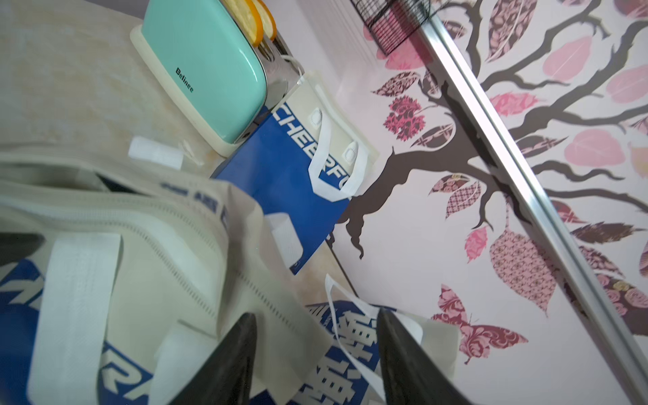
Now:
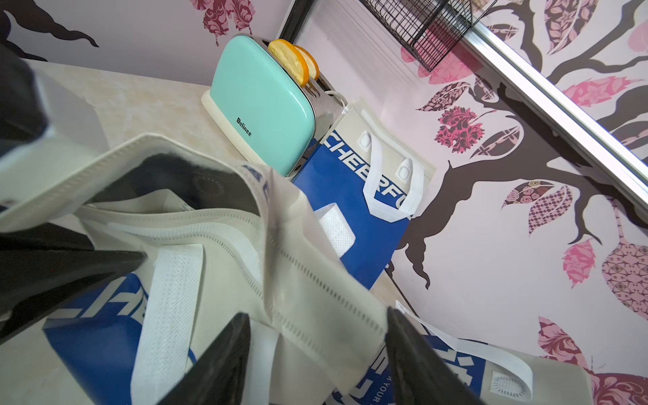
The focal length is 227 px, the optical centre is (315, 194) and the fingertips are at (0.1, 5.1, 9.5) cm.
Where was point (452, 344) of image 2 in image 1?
[367, 311]
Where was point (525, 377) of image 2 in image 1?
[417, 335]
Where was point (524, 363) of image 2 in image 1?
[418, 325]
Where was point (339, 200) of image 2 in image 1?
[284, 176]
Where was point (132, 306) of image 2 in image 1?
[29, 295]
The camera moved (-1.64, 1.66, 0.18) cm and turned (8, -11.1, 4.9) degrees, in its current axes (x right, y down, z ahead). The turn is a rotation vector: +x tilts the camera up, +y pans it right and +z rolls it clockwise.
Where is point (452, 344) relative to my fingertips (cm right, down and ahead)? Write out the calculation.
Same point in image 1: (367, 311)
Lens distortion: small
Corrected for the turn = (367, 311) rotated by (-8, 11.1, -4.9) degrees = (437, 358)
Disparity in x = 437 - 452 = -15 px
Pixels from centre = 437 - 315 = 122 px
Depth = (focal length * move right - pixels from centre * move ahead) / disparity = (227 * (-1.64) - 122 * 0.18) / (-15) = (-372.28 - 21.96) / (-15) = -394.24 / (-15) = 26.3 cm
Right of the camera: about 15.8 cm
Down from the camera: about 16.1 cm
From the fingertips = (right, down, depth) - fingertips = (15.8, 16.1, 26.3) - (0.1, 5.1, 9.5) = (15.7, 11.0, 16.8) cm
Between the fingers? no
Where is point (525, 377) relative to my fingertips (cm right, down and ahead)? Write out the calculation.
Same point in image 1: (417, 335)
Lens distortion: small, but non-square pixels can throw off triangulation
Estimated depth: about 21.8 cm
Right of the camera: about 20.1 cm
Down from the camera: about 16.3 cm
From the fingertips = (right, down, depth) - fingertips = (20.1, 16.3, 21.8) - (0.1, 5.1, 9.5) = (20.0, 11.2, 12.3) cm
Between the fingers? no
